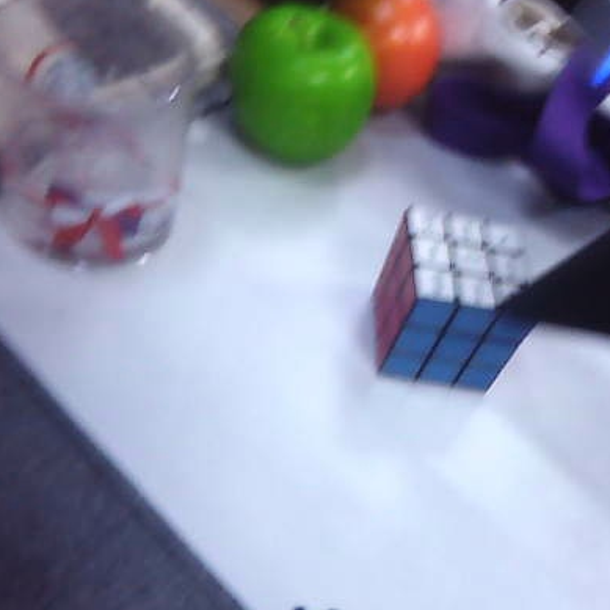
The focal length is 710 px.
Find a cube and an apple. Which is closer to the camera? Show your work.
Cube: at (452, 264), depth ≈ 30.1 cm
Apple: at (301, 60), depth ≈ 35.5 cm
Comparison: 30.1 < 35.5
Answer: cube
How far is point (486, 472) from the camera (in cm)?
31.2
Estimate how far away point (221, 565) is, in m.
0.251
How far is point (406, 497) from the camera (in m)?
0.291
